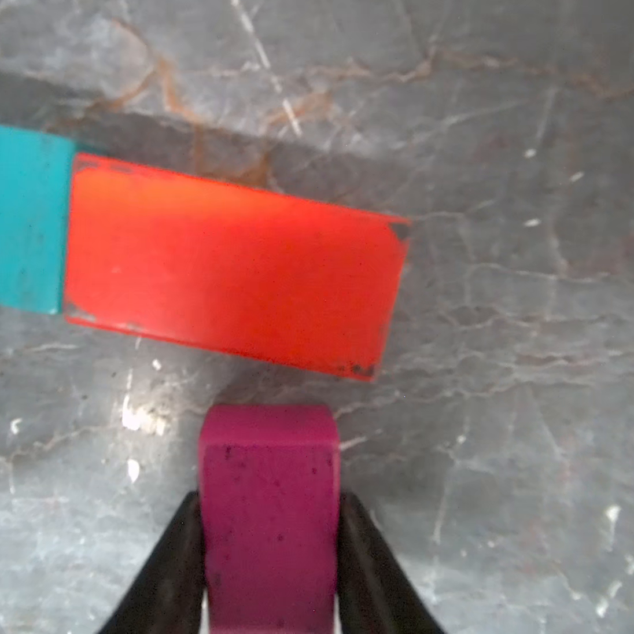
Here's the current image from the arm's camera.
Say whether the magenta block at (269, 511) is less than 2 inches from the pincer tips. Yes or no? yes
